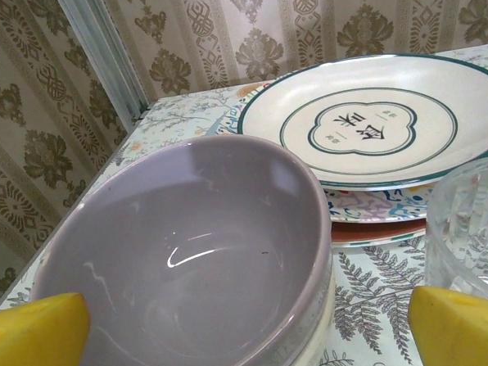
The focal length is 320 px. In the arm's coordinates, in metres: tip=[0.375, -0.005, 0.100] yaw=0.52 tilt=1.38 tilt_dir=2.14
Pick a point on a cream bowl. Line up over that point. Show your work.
Cream bowl: at (306, 351)
Where the gripper would land: below the image
Offset right in the image ≈ 0.015 m
Offset up in the image ≈ -0.006 m, after correcting for the viewing angle (in raw pixels, the point is above the landing spot)
Image right, in the arm's axes = (cos(yaw), sin(yaw)) = (cos(0.52), sin(0.52)) = (0.868, 0.497)
Image up, in the arm's axes = (-sin(yaw), cos(yaw)) = (-0.497, 0.868)
Move = offset right × image right + offset up × image up = 0.015 × (0.868, 0.497) + (-0.006) × (-0.497, 0.868) = (0.016, 0.002) m
Goal = tip + move = (0.375, -0.005) + (0.016, 0.002) = (0.391, -0.003) m
Distance to move = √(0.016² + 0.002²) = 0.016 m
Lined up already (within 0.02 m)? 0.016 < 0.02, so yes
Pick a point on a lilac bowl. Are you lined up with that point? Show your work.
Lilac bowl: at (187, 262)
Where the gripper would land: below the image
Offset right in the image ≈ -0.038 m
Offset up in the image ≈ 0.053 m
Image right, in the arm's axes = (cos(yaw), sin(yaw)) = (cos(0.52), sin(0.52)) = (0.868, 0.497)
Image up, in the arm's axes = (-sin(yaw), cos(yaw)) = (-0.497, 0.868)
Move = offset right × image right + offset up × image up = -0.038 × (0.868, 0.497) + 0.053 × (-0.497, 0.868) = (-0.059, 0.027) m
Goal = tip + move = (0.375, -0.005) + (-0.059, 0.027) = (0.316, 0.022) m
Distance to move = √((-0.059)² + 0.027²) = 0.065 m
Lined up (within 0.02 m)? 0.065 ≥ 0.02, so no
